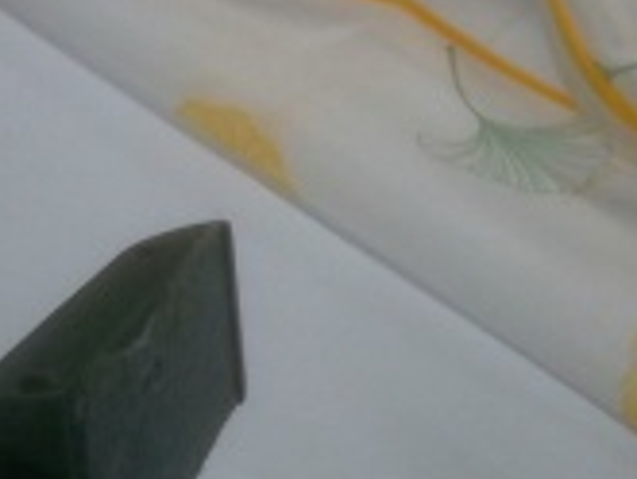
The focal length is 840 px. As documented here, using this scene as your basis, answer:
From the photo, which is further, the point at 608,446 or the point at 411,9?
the point at 411,9

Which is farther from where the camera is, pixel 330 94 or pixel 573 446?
pixel 330 94

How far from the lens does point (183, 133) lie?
0.239 meters

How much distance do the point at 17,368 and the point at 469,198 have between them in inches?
6.05

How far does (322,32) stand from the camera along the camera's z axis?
0.847 feet

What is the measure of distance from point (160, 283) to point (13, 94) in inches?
7.48

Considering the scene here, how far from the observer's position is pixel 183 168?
0.755 ft

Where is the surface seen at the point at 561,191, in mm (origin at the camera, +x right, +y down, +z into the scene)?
(63, -12, 209)

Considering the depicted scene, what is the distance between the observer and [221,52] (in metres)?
0.256

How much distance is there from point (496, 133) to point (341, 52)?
5.6 centimetres

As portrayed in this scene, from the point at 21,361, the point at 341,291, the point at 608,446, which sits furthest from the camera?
the point at 341,291

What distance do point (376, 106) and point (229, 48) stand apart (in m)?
0.051

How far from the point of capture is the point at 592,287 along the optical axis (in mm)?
190

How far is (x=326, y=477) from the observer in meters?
0.172

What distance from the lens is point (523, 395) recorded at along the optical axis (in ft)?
0.581

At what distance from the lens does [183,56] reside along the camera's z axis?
0.840ft

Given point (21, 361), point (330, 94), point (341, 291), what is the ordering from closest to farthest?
point (21, 361) < point (341, 291) < point (330, 94)

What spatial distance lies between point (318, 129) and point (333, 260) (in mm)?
43

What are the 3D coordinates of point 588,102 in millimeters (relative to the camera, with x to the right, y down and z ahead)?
(74, -38, 220)

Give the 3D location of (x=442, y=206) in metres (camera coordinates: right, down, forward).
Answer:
(0.032, -0.008, 0.210)

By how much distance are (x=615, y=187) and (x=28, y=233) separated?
5.80 inches

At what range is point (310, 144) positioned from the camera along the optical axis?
22.8 centimetres

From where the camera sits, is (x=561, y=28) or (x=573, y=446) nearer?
(x=573, y=446)
